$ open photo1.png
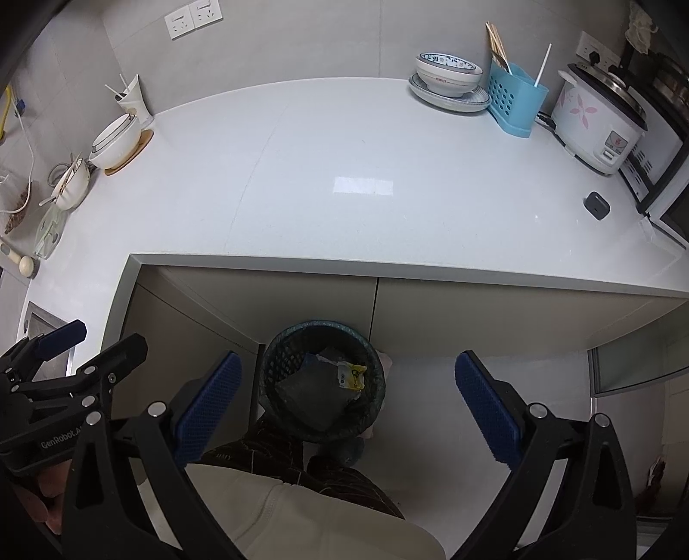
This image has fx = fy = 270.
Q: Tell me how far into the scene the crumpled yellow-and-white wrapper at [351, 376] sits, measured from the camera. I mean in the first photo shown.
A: 700 millimetres
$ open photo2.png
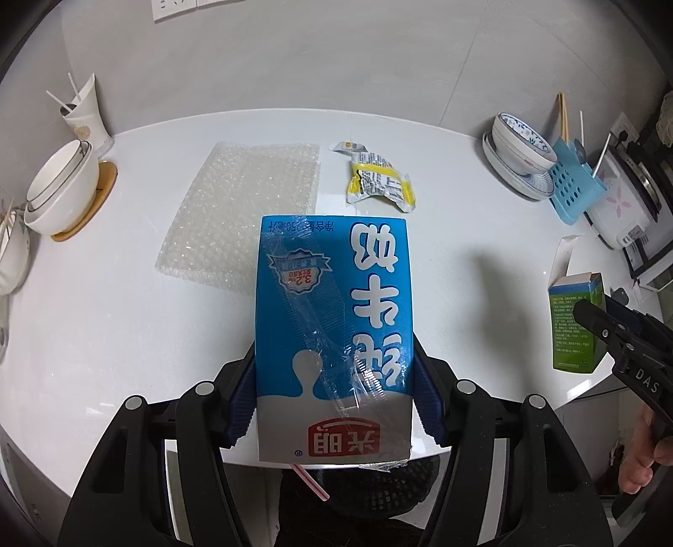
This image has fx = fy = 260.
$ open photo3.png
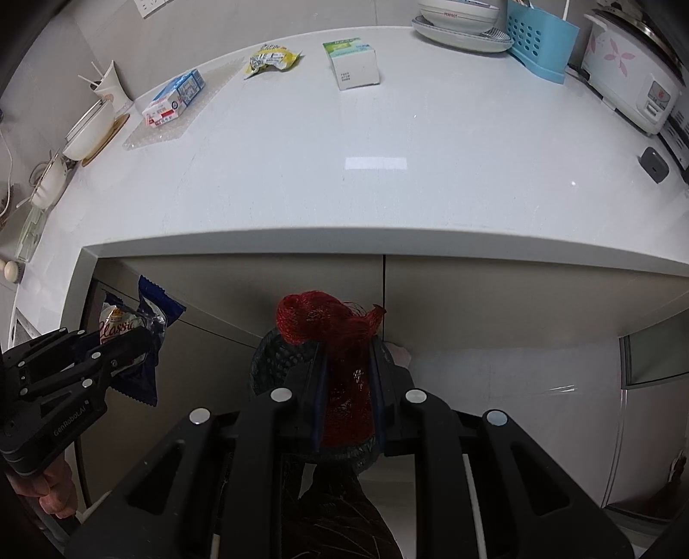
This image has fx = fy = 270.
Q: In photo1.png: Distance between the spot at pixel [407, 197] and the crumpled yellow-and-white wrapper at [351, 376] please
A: 524 millimetres
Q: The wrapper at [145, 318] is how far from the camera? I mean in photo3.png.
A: 143 millimetres
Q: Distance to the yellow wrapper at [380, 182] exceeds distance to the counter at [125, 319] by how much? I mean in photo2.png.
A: 87 millimetres
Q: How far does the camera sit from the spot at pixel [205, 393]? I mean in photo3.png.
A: 576 millimetres
